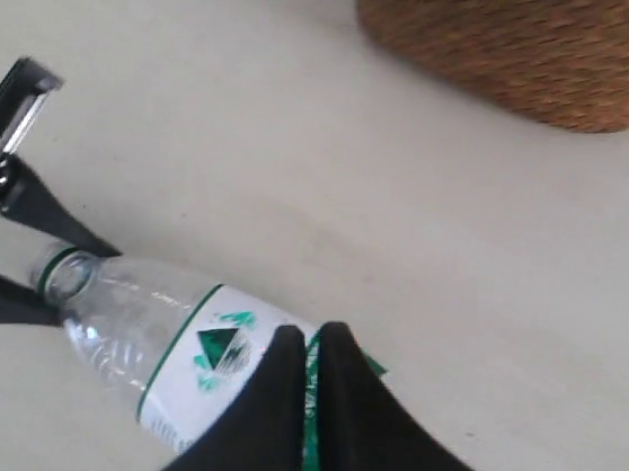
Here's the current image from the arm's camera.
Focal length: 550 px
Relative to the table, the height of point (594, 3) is 11.9cm.
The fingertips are 17.3cm off the table.
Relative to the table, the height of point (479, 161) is 0.0cm.
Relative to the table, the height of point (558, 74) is 6.3cm.
